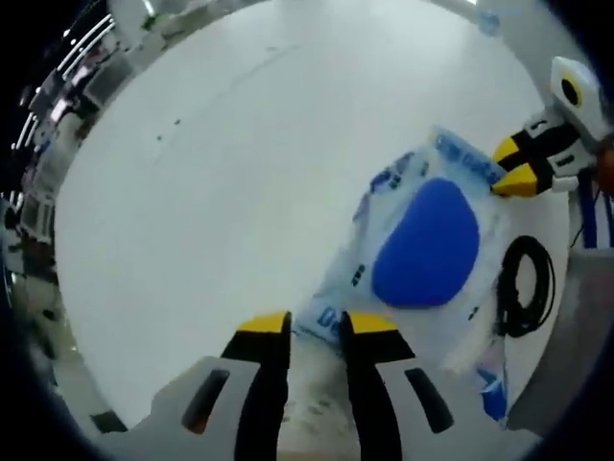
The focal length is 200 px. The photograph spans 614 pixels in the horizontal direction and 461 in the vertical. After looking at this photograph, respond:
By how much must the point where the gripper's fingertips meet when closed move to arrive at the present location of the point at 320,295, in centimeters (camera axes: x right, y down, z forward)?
(0.6, -0.3, 0.9)

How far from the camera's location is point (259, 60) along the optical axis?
0.233 meters

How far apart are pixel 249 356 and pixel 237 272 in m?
0.088

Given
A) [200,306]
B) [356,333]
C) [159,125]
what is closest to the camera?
[356,333]

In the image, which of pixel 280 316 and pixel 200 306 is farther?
pixel 200 306

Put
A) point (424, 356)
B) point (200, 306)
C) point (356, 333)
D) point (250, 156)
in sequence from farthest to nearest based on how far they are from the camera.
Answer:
point (250, 156), point (200, 306), point (424, 356), point (356, 333)

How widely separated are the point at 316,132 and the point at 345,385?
218 millimetres

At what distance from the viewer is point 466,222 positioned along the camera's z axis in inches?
5.19

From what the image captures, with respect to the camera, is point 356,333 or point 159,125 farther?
point 159,125

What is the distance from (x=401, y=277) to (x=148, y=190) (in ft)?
0.891

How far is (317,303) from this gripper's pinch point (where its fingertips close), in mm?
9

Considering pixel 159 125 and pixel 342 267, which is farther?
pixel 159 125

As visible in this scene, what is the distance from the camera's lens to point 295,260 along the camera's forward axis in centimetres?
14.7

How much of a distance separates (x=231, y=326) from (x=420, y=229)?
0.529 ft

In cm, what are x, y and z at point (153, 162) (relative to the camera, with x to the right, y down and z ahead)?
(-20.7, -8.0, 18.9)

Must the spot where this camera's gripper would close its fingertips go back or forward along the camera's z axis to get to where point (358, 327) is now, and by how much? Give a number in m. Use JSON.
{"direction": "back", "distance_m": 0.036}

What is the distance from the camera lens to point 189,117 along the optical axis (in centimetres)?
20.5

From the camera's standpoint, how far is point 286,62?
0.730ft

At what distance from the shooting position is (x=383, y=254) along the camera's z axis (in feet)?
0.441

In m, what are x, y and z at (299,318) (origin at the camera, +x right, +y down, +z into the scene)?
(-0.011, 0.065, 0.133)

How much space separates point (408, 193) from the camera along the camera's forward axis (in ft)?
0.483

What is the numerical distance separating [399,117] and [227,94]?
21.4 cm

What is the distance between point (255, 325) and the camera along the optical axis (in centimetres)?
9.2

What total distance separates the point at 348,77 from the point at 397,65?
9.4cm

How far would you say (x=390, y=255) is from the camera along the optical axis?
13.3 centimetres

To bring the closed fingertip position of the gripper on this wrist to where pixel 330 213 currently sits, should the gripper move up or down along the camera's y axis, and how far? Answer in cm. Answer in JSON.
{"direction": "up", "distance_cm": 6.0}

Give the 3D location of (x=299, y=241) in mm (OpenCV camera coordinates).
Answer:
(-12, 12, 151)
